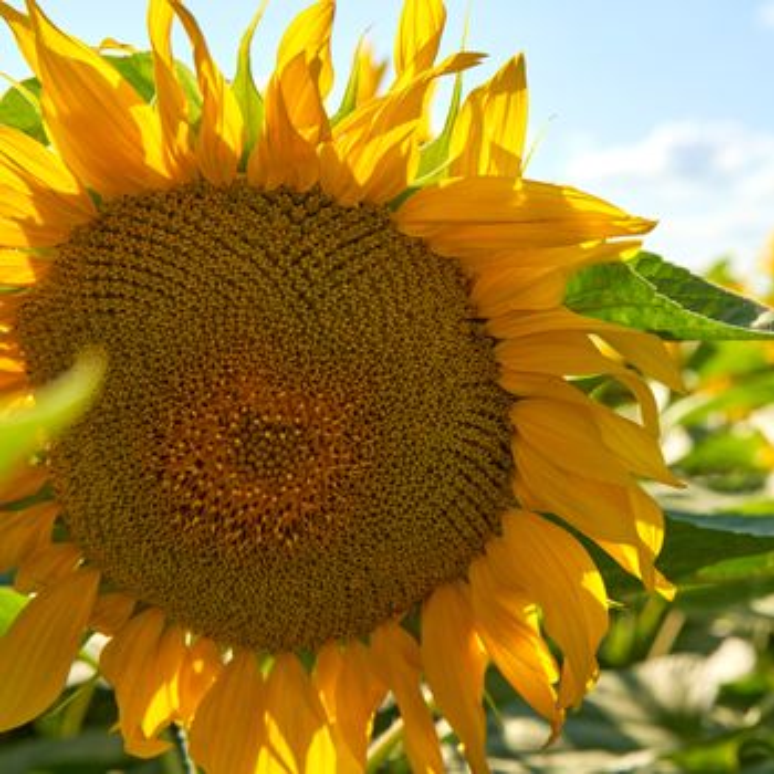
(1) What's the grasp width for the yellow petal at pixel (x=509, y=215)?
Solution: Looks like 22 millimeters.
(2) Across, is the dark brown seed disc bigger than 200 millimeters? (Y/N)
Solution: N
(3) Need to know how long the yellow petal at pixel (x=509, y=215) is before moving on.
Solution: close to 81 millimeters
